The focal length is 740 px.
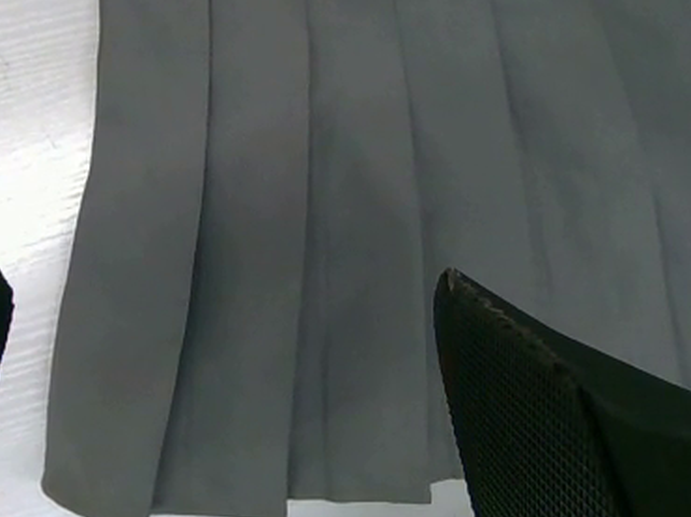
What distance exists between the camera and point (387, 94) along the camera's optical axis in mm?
353

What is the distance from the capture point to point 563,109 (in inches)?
14.71

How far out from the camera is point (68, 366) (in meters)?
0.330

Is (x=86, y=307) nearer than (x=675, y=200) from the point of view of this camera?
Yes

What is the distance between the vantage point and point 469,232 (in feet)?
1.201

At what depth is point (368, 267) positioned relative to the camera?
14.04 inches

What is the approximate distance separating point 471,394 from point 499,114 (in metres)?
0.260

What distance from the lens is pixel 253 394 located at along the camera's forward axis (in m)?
0.339

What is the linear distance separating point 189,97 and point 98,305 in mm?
105

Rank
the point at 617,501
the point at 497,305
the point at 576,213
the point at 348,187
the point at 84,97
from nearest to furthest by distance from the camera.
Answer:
the point at 617,501 → the point at 497,305 → the point at 84,97 → the point at 348,187 → the point at 576,213

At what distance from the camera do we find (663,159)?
0.390 metres

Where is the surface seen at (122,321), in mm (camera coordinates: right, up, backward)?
(-102, -29, -327)

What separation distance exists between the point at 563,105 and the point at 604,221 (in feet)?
0.198

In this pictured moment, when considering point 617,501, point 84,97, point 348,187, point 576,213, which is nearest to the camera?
point 617,501

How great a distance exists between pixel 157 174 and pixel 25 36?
3.48 inches

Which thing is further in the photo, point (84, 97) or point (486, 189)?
point (486, 189)

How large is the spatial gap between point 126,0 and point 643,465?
31.0 centimetres

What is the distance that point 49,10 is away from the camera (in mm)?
316

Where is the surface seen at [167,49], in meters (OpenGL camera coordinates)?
(-0.083, 0.097, -0.328)

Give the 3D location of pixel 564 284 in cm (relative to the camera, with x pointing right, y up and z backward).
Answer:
(10.7, -1.2, -38.1)

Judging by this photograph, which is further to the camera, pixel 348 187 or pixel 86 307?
pixel 348 187

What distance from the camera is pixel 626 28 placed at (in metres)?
0.383

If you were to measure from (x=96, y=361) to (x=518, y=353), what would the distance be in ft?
0.864
